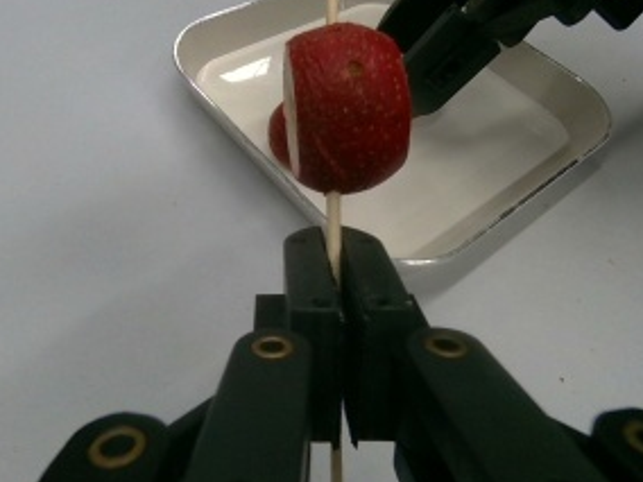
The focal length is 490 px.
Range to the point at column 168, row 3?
248 millimetres

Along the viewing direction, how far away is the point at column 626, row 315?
185 millimetres

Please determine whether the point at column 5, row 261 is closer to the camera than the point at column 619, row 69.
yes

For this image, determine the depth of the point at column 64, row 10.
232 millimetres

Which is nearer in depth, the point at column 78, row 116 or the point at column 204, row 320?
the point at column 204, row 320

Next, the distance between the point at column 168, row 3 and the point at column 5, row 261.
163 millimetres

